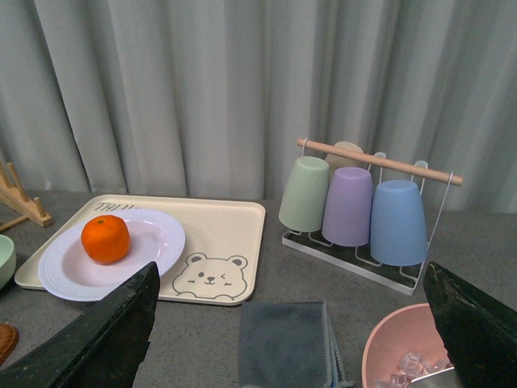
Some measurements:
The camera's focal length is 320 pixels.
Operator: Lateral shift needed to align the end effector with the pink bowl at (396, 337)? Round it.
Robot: 14 cm to the right
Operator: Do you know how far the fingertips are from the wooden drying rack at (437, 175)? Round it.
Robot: ~43 cm
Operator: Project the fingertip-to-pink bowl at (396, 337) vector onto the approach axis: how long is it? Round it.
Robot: ~15 cm
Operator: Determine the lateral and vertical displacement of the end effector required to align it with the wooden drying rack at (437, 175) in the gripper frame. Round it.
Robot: 24 cm to the right / 13 cm down
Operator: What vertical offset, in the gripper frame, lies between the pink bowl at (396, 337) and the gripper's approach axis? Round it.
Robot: 23 cm down
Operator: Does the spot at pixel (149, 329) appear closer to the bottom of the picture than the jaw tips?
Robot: yes
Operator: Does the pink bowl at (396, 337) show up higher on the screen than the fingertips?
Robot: no
